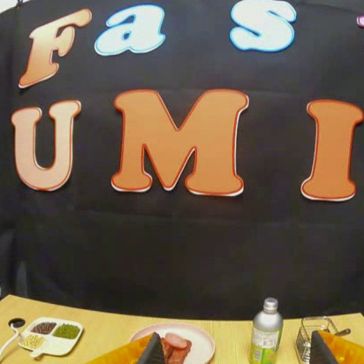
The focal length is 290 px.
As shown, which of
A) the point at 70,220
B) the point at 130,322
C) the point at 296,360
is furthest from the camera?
the point at 70,220

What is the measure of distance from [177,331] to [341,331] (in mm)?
428

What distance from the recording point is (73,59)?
2.973 ft

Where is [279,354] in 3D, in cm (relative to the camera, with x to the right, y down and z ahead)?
(20.9, 45.4, 52.6)

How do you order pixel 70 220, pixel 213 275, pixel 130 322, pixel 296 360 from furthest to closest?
pixel 70 220, pixel 213 275, pixel 130 322, pixel 296 360

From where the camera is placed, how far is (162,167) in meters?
0.840

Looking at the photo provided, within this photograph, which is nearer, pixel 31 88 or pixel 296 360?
pixel 296 360

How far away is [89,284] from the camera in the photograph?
0.927 m

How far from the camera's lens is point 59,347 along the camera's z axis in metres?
0.545

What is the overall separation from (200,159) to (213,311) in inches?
21.27

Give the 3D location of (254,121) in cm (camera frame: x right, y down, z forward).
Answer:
(19.8, -20.0, 78.6)

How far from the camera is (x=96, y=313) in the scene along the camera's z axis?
766 mm

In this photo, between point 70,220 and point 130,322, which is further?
point 70,220

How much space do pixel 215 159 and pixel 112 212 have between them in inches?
14.38

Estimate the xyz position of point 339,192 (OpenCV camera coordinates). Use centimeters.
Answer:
(45.0, 2.4, 74.6)

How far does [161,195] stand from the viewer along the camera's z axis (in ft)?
2.781

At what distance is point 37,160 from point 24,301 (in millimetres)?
552

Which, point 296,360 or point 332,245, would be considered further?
point 332,245

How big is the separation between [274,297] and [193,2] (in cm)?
114.3

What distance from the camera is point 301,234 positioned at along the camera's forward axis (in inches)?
30.26

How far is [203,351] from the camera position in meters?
0.561

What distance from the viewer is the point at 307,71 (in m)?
0.754

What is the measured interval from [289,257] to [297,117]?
18.62 inches
